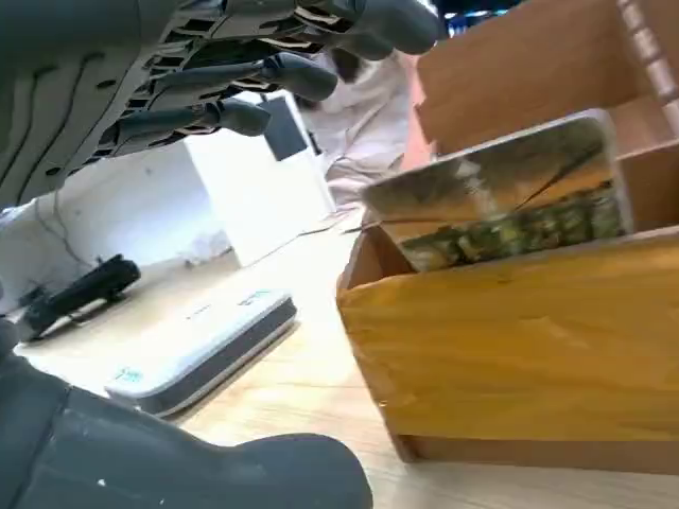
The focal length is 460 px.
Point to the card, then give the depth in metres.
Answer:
(506, 191), 0.106 metres

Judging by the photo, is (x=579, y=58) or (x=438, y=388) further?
(x=579, y=58)

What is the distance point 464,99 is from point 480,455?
0.596 feet

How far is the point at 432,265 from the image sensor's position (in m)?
0.135

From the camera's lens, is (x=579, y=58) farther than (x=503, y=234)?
Yes

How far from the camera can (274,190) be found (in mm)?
639

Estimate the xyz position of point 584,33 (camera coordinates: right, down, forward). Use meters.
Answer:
(0.115, -0.104, 0.218)

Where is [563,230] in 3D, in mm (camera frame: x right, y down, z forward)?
(55, -6, 113)

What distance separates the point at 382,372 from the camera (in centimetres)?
15.3

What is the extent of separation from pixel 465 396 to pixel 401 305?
0.116 ft

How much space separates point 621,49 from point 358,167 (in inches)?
28.96

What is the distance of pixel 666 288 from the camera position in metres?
0.106

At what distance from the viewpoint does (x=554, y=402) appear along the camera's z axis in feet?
0.428

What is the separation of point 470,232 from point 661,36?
0.465 feet

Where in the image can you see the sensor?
(203, 351)

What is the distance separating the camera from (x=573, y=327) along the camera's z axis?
11.9 centimetres

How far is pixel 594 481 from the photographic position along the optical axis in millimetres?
135

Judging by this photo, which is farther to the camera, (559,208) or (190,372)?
(190,372)

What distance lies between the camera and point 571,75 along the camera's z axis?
0.227 metres
